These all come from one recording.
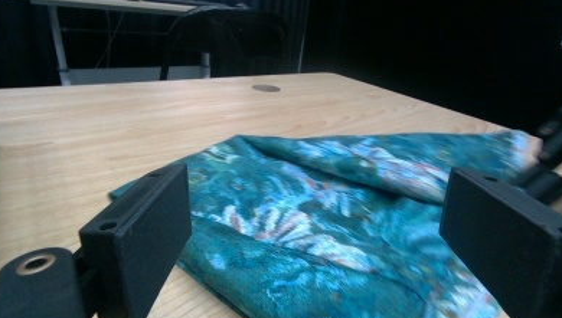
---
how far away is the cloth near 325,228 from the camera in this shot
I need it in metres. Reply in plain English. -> The camera sees the cloth near 325,228 at a depth of 0.202 meters.
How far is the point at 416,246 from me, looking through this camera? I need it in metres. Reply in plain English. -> In camera coordinates, the point at 416,246 has a depth of 0.194 meters.
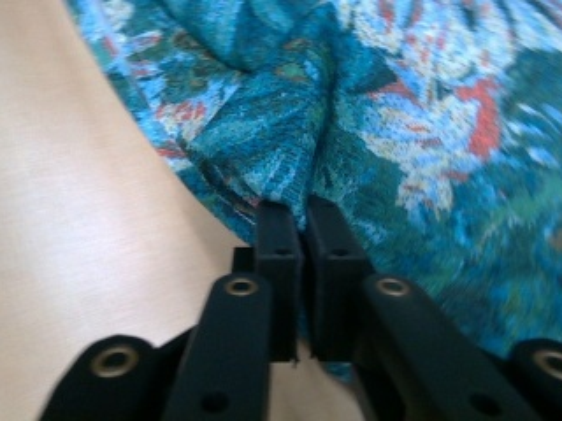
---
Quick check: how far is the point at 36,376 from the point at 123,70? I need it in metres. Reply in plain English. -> The point at 36,376 and the point at 123,70 sit about 0.102 meters from each other.
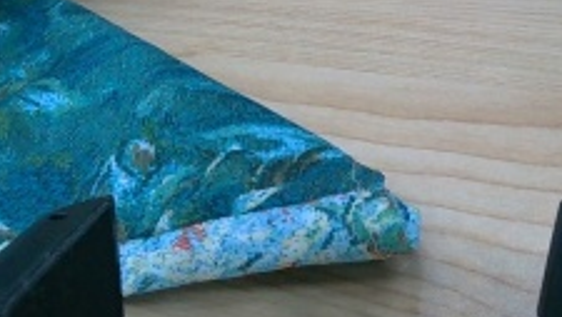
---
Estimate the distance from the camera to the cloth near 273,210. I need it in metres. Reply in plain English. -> The cloth near 273,210 sits 0.116 meters from the camera.
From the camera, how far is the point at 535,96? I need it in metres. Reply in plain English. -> The picture puts the point at 535,96 at a depth of 0.161 meters.
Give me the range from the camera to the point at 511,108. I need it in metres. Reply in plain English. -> The camera's distance to the point at 511,108 comes out to 0.159 meters.
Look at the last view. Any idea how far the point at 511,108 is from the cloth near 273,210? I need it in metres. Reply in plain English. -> Going straight from the point at 511,108 to the cloth near 273,210 covers 0.085 meters.
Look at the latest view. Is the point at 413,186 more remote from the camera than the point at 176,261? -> Yes
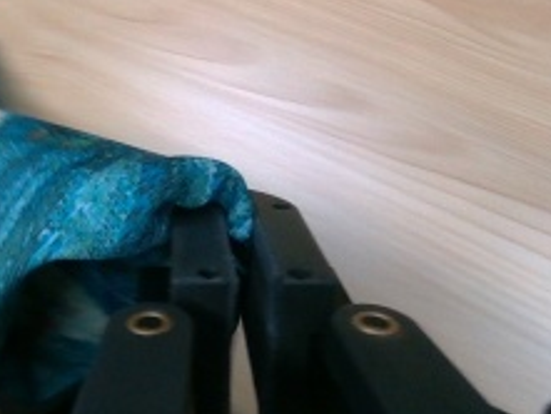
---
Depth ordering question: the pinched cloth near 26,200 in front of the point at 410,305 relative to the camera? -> Yes
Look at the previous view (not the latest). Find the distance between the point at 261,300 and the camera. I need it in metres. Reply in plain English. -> The point at 261,300 is at a depth of 0.129 meters.
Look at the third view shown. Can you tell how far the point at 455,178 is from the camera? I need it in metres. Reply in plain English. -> The point at 455,178 appears at a camera distance of 0.145 meters.
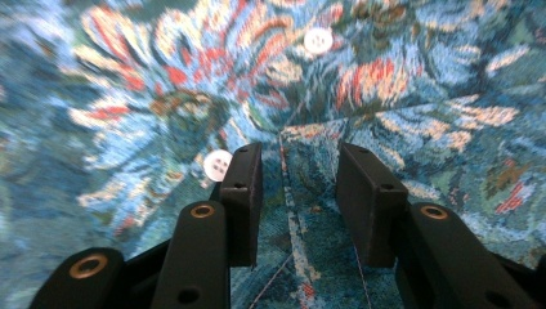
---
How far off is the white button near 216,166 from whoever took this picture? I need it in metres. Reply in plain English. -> The white button near 216,166 is at a depth of 0.113 meters.
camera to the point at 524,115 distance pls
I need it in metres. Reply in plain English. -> The z-distance from the camera to the point at 524,115 is 0.112 meters.
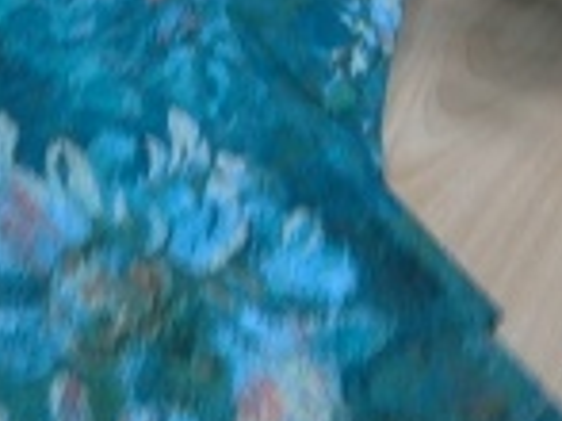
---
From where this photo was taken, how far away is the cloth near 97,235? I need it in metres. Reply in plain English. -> The distance between the lens and the cloth near 97,235 is 0.173 meters.
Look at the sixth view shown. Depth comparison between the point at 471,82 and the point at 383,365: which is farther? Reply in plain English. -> From the camera's viewpoint, the farther of the point at 471,82 and the point at 383,365 is the point at 471,82.
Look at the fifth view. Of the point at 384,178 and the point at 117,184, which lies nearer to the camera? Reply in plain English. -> Out of the point at 384,178 and the point at 117,184, closest to the camera is the point at 384,178.
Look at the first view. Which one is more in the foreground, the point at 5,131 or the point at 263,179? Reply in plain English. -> Between the point at 5,131 and the point at 263,179, the lens is nearest to the point at 263,179.
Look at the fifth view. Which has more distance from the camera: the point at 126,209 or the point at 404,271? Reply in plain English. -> Given the point at 404,271 and the point at 126,209, the farther one from the lens is the point at 126,209.
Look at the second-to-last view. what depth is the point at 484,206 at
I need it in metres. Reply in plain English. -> The camera sees the point at 484,206 at a depth of 0.110 meters.
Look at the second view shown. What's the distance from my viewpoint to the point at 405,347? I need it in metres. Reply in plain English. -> By my estimate, the point at 405,347 is 0.057 meters from the camera.
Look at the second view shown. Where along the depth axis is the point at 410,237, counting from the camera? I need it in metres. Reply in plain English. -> The distance between the lens and the point at 410,237 is 0.105 meters.
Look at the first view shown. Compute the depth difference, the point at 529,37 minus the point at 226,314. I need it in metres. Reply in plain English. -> The offset in depth of the point at 529,37 relative to the point at 226,314 is 0.591 meters.
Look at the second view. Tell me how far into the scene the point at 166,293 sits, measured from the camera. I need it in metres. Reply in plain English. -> The camera is separated from the point at 166,293 by 0.112 meters.
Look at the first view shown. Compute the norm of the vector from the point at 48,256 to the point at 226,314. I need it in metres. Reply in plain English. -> The direct distance between the point at 48,256 and the point at 226,314 works out to 0.106 meters.
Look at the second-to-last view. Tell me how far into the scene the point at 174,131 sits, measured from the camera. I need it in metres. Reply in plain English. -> The point at 174,131 appears at a camera distance of 0.116 meters.
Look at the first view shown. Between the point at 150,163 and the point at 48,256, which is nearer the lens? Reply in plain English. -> Measured from the camera, the closer of the point at 48,256 and the point at 150,163 is the point at 48,256.
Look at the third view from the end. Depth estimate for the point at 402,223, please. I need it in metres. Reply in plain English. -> The point at 402,223 sits 0.188 meters from the camera.
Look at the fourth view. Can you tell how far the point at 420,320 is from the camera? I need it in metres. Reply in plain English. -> The depth at the point at 420,320 is 0.176 meters.
